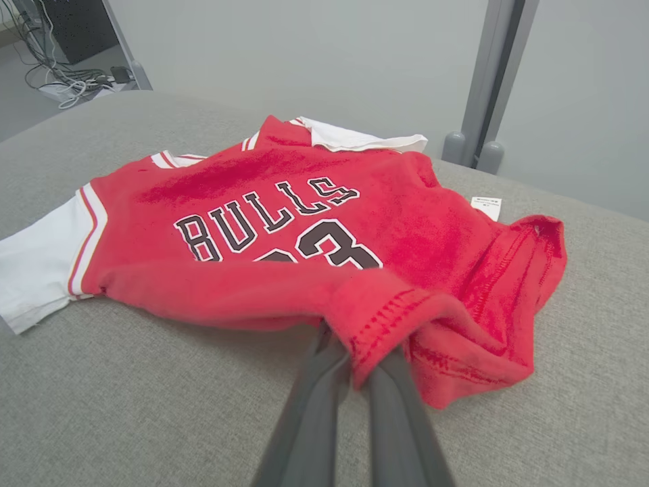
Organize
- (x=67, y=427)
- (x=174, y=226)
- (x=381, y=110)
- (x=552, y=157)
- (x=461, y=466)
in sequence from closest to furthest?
(x=461, y=466) < (x=67, y=427) < (x=174, y=226) < (x=552, y=157) < (x=381, y=110)

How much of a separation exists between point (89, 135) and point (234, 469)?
461mm

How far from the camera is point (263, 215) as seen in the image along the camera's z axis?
0.29 metres

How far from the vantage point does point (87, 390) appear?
8.17 inches

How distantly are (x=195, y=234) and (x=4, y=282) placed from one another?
0.15 meters

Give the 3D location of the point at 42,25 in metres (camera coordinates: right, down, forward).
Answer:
(-1.219, -0.944, 1.527)

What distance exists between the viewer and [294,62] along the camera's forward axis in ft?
2.43

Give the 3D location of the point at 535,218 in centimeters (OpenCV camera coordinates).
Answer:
(16.2, -1.9, 24.5)

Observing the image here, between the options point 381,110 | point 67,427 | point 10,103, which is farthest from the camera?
point 10,103

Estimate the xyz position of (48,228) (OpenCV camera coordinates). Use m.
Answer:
(-0.242, -0.012, 0.305)

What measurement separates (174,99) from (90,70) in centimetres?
146.7

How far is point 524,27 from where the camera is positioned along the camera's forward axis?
47.6cm

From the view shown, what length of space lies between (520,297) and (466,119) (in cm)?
50.1

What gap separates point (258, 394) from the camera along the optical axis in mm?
191

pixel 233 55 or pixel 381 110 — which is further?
pixel 233 55

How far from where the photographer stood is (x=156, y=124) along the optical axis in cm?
45.6

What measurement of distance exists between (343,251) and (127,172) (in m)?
0.24

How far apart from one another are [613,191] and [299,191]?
0.56 metres

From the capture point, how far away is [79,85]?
150.2 cm

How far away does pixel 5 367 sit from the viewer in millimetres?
227

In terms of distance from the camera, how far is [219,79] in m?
0.90

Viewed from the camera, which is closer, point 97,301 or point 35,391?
point 35,391

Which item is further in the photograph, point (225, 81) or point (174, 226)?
point (225, 81)
